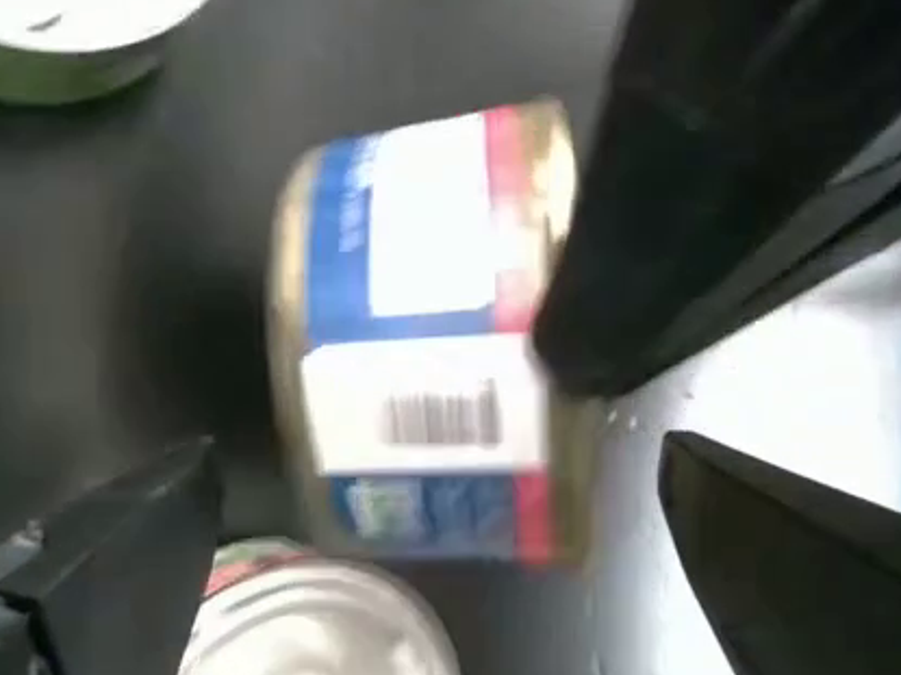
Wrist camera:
The straight-line distance between the gripper tips and the can at pixel column 439, row 441 is 1.0 centimetres.
